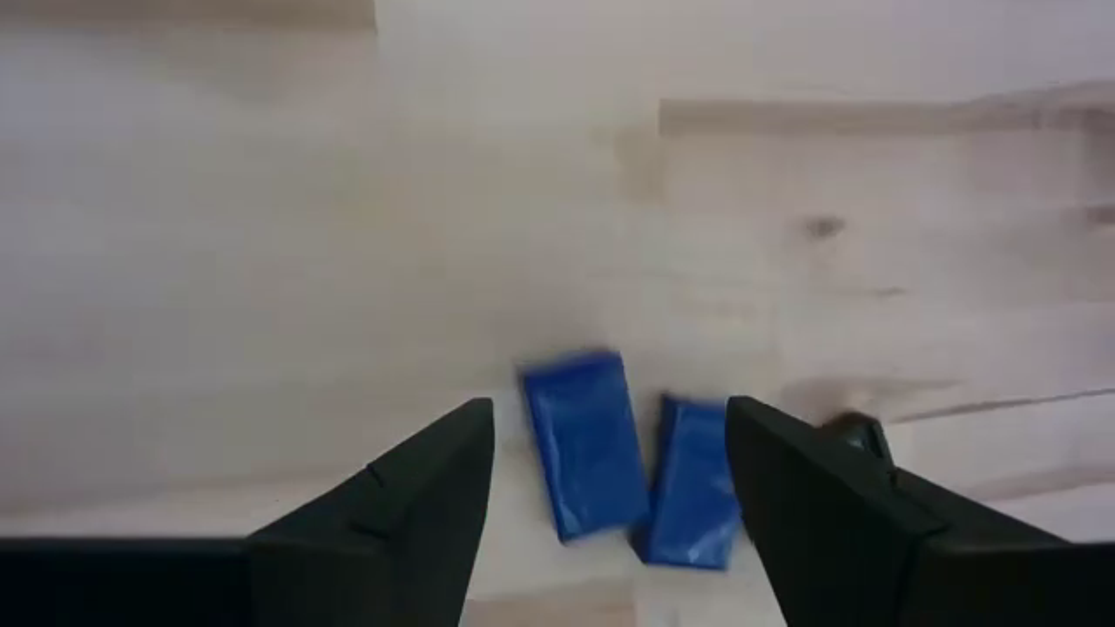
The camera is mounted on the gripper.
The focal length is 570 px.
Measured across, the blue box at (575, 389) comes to 1.3 inches.
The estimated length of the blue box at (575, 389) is 2.4 inches.
